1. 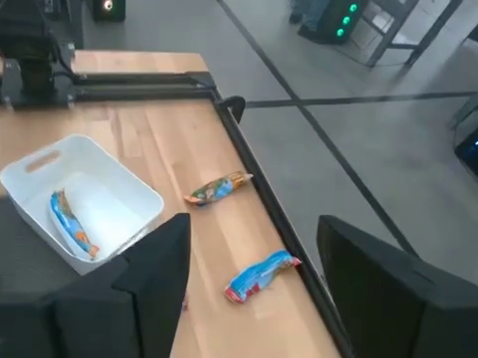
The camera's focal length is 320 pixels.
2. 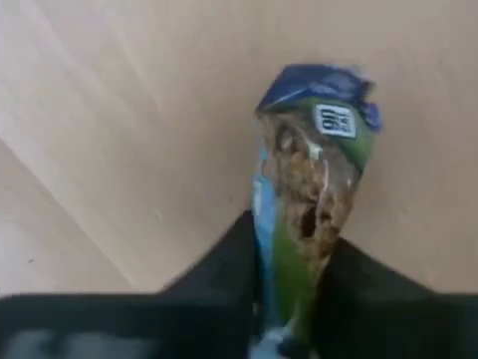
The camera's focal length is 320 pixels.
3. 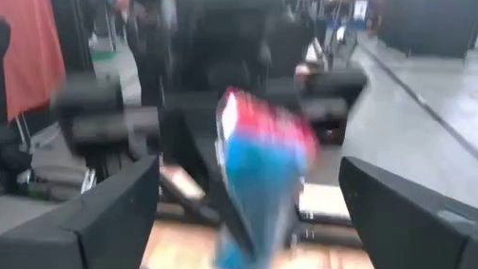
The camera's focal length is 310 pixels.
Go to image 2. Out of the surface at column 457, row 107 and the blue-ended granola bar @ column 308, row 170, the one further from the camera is the surface at column 457, row 107.
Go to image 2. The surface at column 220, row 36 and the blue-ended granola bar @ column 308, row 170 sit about 0.044m from each other.
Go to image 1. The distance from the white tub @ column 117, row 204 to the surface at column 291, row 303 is 0.322m.
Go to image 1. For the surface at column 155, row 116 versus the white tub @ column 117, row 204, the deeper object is the surface at column 155, row 116.
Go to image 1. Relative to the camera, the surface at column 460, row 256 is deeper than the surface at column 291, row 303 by 1.443m.
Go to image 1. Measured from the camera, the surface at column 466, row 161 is 2.636m away.
